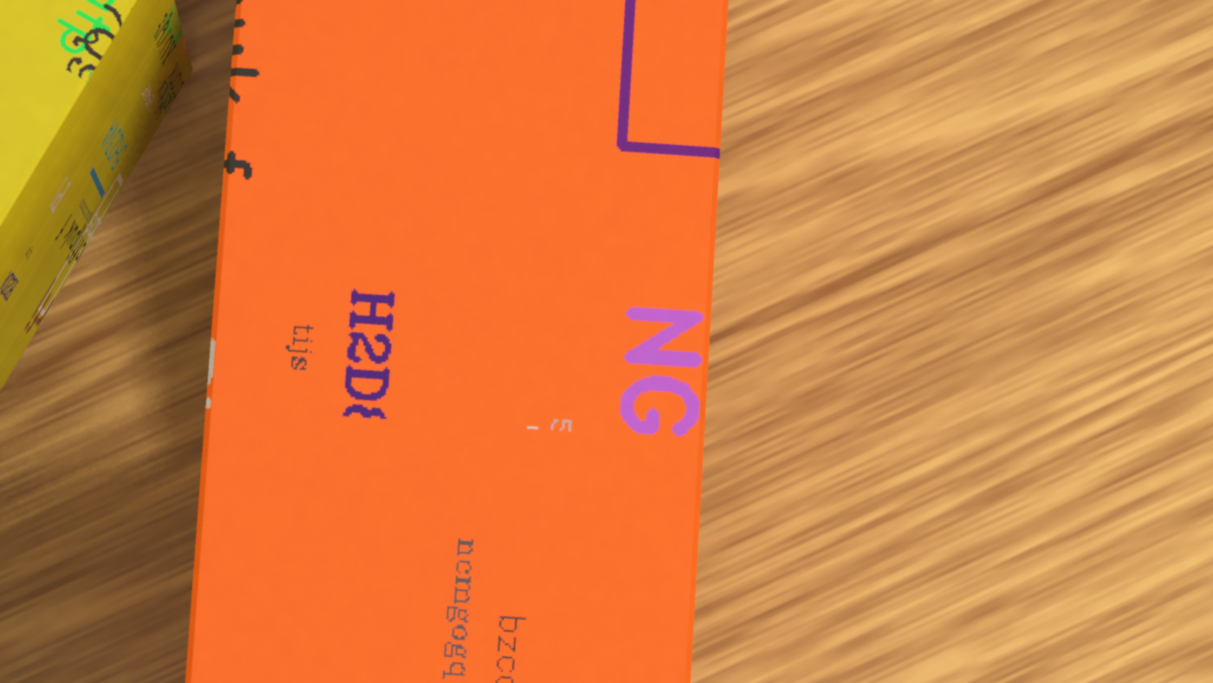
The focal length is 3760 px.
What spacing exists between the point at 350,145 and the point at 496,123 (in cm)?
2.0

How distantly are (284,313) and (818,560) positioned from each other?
114 millimetres

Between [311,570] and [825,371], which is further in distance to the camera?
[825,371]

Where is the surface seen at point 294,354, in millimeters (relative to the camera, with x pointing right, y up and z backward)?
(-42, -2, -506)

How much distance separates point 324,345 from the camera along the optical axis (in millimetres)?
506

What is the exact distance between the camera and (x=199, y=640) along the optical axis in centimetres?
50.0

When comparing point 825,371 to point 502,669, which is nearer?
point 502,669

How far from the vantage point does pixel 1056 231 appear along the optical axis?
59.2 centimetres

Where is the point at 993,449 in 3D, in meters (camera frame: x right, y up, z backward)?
(0.060, -0.017, -0.587)

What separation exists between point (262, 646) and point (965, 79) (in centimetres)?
16.2

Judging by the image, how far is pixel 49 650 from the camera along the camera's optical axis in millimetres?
575

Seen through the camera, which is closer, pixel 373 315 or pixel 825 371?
pixel 373 315

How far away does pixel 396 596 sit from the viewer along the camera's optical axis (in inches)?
19.75

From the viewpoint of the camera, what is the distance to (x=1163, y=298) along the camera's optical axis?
59.1cm

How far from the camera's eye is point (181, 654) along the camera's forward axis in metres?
0.576

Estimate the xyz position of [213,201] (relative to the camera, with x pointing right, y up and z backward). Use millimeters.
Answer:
(-61, 22, -586)

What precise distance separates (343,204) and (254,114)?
1.7 centimetres

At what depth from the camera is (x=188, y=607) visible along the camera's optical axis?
1.892 feet

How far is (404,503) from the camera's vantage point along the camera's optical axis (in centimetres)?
50.4

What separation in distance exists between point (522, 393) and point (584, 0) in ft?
0.180

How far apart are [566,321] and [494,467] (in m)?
0.022
